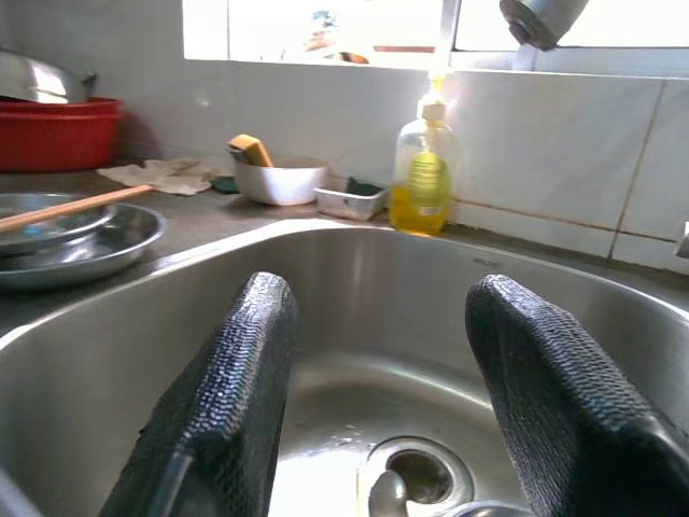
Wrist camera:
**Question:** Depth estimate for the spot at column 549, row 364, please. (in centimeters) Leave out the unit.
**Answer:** 6.6

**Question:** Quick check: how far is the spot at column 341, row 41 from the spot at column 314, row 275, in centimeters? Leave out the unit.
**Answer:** 51.9

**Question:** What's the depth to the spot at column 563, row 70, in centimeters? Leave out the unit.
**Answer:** 49.4

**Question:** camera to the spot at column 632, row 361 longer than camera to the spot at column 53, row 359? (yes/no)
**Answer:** yes

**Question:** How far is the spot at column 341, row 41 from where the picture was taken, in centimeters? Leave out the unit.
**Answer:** 80.4

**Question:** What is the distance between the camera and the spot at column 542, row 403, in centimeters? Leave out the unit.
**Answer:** 6.7

